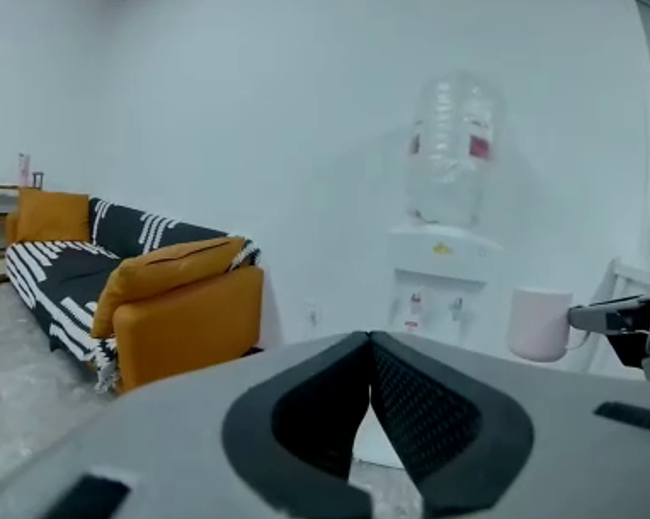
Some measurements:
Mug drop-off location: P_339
So how far is the cup at <541, 325> from the spot at <194, 126>? Reply in plain English.
Roughly 63.2 in.
Determine whether the cup at <541, 325> or the spot at <206, 342> is closer to the camera. Reply in plain English.
Looks like the cup at <541, 325>.
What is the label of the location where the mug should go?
P_339
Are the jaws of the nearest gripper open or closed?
Closed at the tips
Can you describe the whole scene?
A robot's dark gripper jaws are in the foreground of a room with pale walls. On the left is an orange sofa with a black and white patterned throw and orange cushions. On the right, a white water dispenser with a clear bottle on top stands by the wall, near a pale mug and part of another gripper.
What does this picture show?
It shows a robot gripper's view of a room with a cushioned orange sofa, a water dispenser and a pale mug by another gripper.
